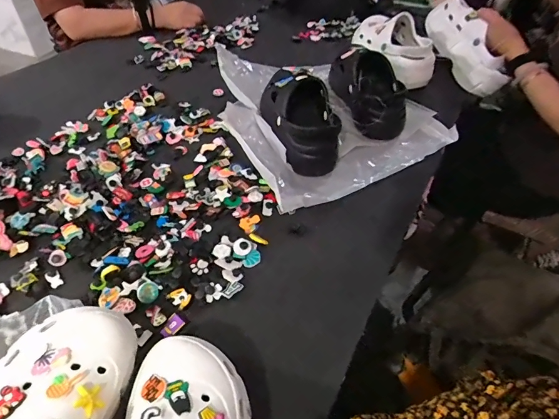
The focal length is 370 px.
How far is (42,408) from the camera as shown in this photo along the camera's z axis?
0.266 metres

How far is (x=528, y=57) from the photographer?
84.1 centimetres

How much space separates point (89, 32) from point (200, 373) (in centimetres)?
109.8

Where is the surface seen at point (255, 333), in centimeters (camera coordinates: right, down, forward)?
(-3.0, 14.8, 44.4)

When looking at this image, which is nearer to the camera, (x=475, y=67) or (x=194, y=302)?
(x=194, y=302)

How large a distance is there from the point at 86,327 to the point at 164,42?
0.943m

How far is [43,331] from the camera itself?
0.326 meters

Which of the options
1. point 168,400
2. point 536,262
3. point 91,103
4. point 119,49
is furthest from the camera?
point 536,262

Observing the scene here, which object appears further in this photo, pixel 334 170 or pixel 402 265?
pixel 402 265

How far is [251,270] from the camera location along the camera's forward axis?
50.6 centimetres

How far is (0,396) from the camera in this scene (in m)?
0.280

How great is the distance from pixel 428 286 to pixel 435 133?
2.860 ft

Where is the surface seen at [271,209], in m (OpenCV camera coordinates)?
(-0.014, -0.001, 0.573)

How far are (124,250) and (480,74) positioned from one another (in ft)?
2.747

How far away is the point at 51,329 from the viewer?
0.323 metres

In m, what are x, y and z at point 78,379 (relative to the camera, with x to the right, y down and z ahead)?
(-0.167, 0.141, 0.296)

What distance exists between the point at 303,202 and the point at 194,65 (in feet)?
1.884

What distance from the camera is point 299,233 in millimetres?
558

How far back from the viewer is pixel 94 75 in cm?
93.9

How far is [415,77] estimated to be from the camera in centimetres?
83.4

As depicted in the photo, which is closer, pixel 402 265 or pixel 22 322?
pixel 22 322

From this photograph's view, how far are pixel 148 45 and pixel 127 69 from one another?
0.418 feet

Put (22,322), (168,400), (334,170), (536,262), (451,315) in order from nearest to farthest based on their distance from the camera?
(168,400), (22,322), (334,170), (451,315), (536,262)
